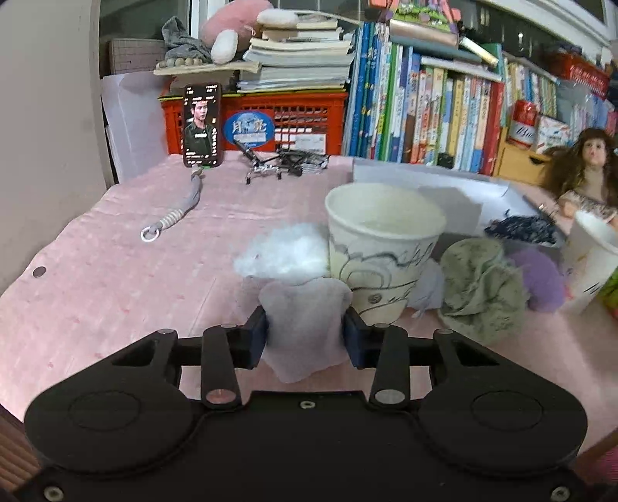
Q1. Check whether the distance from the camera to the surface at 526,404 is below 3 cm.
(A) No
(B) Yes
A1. A

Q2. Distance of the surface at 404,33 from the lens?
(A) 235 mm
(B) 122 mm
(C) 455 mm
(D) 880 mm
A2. C

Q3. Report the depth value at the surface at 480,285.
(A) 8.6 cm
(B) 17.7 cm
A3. B

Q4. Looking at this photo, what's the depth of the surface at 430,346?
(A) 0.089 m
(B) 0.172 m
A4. A

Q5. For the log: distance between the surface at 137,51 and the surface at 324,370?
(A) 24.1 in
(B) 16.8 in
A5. A

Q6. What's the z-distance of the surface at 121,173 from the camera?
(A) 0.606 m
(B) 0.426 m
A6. B

